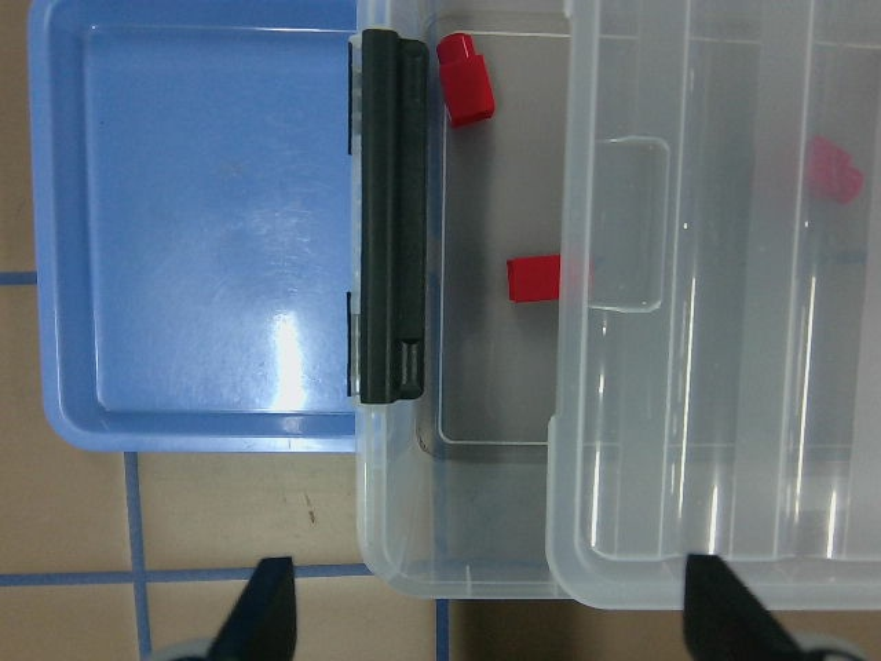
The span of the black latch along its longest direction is 17.7 centimetres.
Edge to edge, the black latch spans 3.2 centimetres.
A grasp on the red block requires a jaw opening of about 3.4 centimetres.
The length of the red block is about 6.1 centimetres.
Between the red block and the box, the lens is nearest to the box.
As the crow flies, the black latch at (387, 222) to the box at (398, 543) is 16.7 centimetres.
